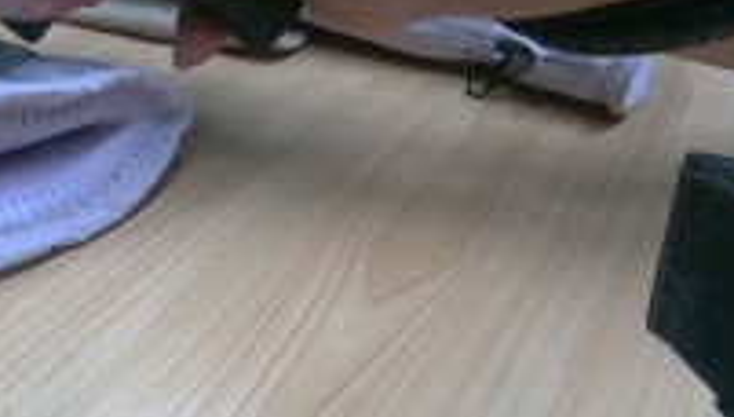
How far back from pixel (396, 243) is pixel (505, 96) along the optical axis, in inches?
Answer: 3.6
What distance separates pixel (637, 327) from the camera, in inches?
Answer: 8.4
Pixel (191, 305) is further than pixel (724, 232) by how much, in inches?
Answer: 4.1
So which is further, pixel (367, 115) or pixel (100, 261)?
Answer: pixel (367, 115)
